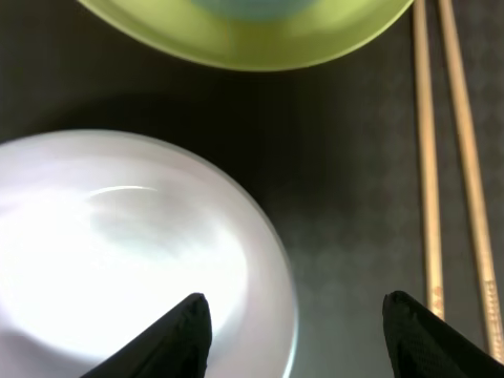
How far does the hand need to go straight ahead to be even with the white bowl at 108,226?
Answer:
4.6 centimeters
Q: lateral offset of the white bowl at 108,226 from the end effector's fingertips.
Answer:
Left 7.5 centimeters
